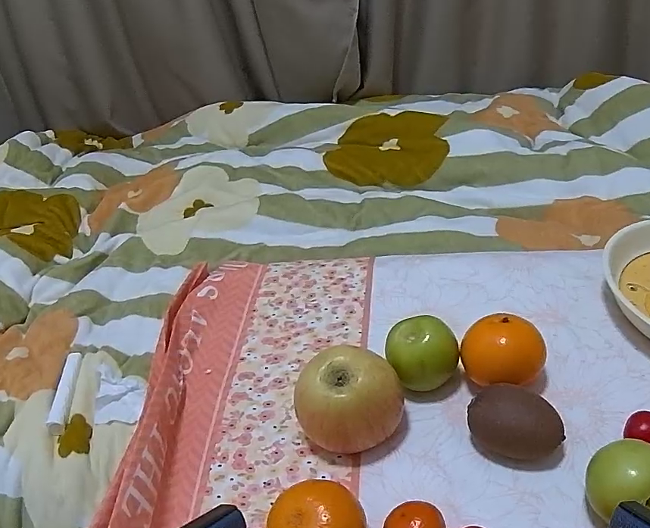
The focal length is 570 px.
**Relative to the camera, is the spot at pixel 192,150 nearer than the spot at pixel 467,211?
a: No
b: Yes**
a

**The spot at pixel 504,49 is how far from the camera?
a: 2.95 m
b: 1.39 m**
b

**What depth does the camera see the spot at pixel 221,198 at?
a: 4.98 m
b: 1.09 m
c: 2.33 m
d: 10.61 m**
b

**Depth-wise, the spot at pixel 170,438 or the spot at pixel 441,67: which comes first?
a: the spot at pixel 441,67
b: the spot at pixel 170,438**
b

